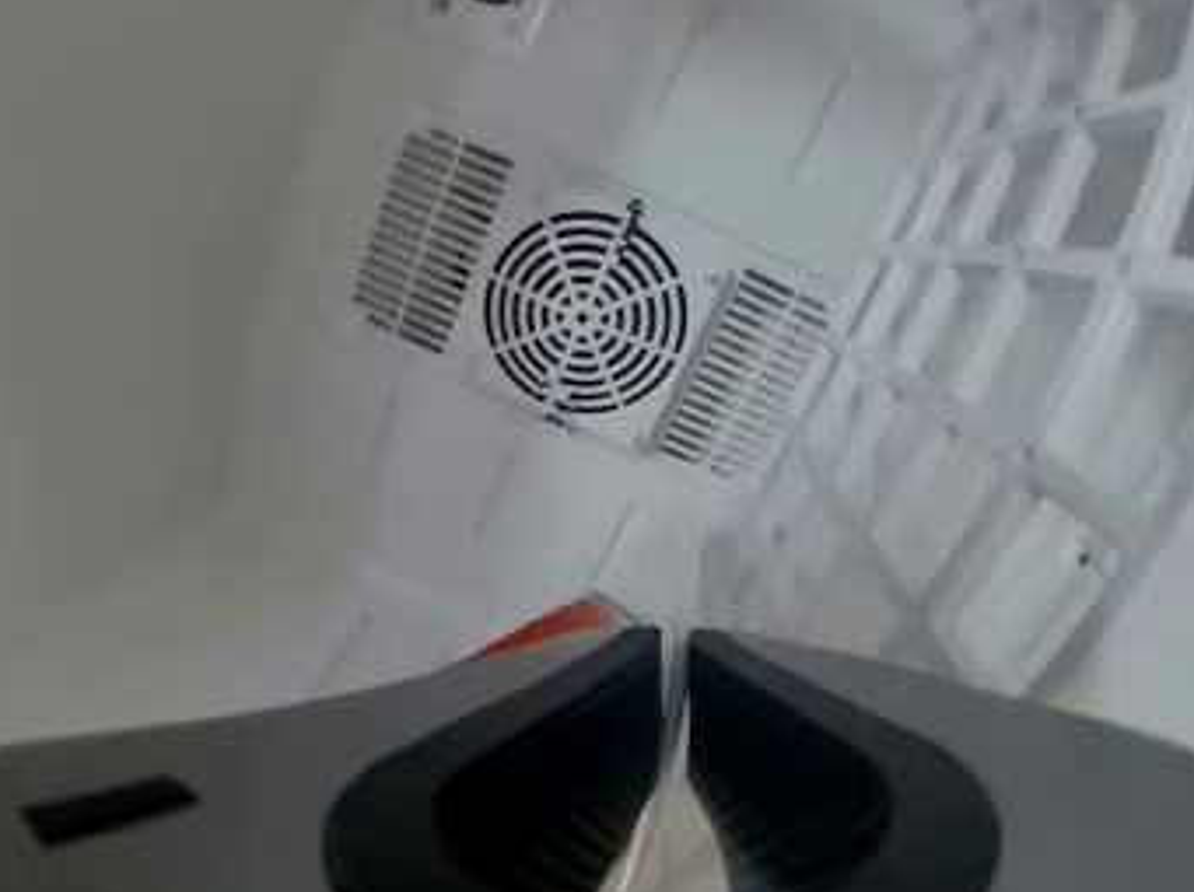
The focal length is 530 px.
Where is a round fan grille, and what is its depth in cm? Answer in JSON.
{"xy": [582, 295], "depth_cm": 19.9}
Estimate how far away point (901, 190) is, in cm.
19.2
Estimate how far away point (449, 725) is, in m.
0.063
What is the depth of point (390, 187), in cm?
19.4
